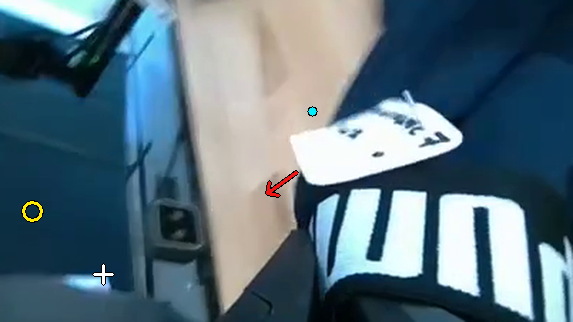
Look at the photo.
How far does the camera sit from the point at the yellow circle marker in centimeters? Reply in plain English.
219 centimeters.

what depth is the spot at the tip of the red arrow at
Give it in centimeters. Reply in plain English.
Somewhere near 37 centimeters.

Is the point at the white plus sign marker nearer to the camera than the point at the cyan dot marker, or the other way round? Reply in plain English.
That's the point at the cyan dot marker.

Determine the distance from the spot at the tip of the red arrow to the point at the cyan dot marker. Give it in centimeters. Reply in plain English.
Around 7 centimeters, point to point.

